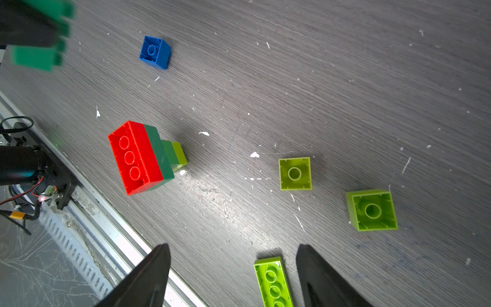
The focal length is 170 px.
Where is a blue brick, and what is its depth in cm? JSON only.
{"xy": [156, 49], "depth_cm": 23.6}
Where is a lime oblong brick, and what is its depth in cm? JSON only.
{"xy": [270, 273], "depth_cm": 20.1}
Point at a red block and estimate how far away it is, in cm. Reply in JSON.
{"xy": [137, 163], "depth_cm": 17.5}
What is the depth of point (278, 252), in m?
0.205
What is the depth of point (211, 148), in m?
0.233
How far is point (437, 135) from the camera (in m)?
0.165
